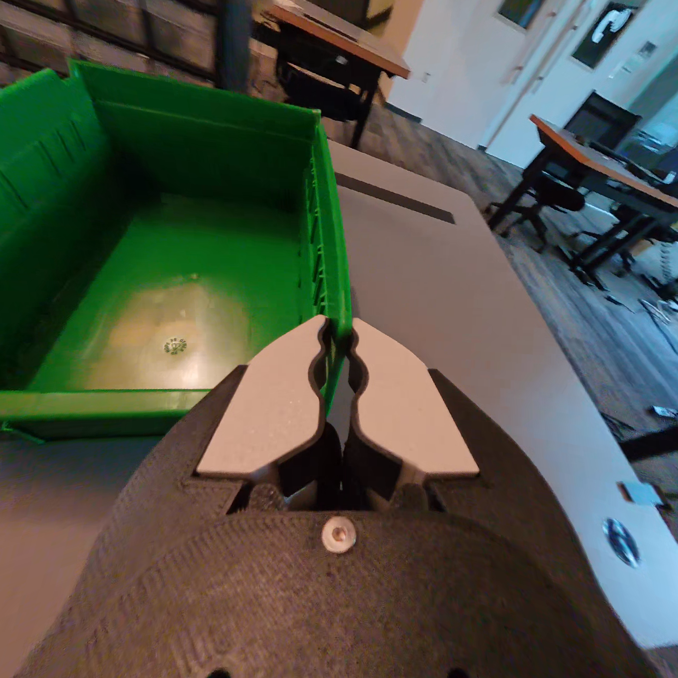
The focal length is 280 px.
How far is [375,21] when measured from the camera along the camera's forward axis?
4172mm

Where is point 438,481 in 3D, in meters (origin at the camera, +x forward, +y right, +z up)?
(0.063, 0.022, -0.032)

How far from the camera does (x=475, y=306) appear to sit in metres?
0.404

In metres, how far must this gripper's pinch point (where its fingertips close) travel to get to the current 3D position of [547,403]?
0.317

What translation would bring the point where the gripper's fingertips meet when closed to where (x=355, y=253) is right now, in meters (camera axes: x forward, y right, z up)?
(0.240, 0.022, 0.108)

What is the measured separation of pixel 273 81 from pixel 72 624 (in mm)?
3929

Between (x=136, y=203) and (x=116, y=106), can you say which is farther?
(x=136, y=203)

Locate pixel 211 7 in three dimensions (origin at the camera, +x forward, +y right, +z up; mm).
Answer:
(243, -109, 283)

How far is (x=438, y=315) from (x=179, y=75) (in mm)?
373

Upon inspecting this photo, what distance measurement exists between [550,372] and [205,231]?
44.8 cm

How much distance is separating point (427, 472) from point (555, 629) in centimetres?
2.8

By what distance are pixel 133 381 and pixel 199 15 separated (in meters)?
0.315

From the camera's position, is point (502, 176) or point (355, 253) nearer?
point (355, 253)

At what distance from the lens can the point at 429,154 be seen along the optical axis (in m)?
3.328

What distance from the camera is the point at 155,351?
8.08 inches

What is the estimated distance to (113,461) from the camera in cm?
17.0

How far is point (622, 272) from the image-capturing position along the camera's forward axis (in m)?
2.926

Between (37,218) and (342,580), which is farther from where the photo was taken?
(37,218)

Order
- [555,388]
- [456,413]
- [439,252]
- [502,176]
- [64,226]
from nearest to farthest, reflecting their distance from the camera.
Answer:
[456,413] → [64,226] → [555,388] → [439,252] → [502,176]

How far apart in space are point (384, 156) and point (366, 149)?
0.195 m

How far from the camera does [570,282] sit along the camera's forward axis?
242.9cm

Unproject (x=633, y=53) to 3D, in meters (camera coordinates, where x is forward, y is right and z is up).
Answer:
(3.491, 3.612, 3.499)

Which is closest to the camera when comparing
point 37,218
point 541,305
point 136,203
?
point 37,218

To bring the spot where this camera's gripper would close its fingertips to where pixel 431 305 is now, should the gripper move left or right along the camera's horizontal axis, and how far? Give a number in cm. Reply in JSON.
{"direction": "right", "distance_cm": 12.1}

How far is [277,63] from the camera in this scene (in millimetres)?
1658

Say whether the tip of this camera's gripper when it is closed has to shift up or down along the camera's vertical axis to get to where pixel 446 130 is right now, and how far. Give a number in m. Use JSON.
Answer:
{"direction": "up", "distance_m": 2.969}

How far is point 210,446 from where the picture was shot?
0.227ft
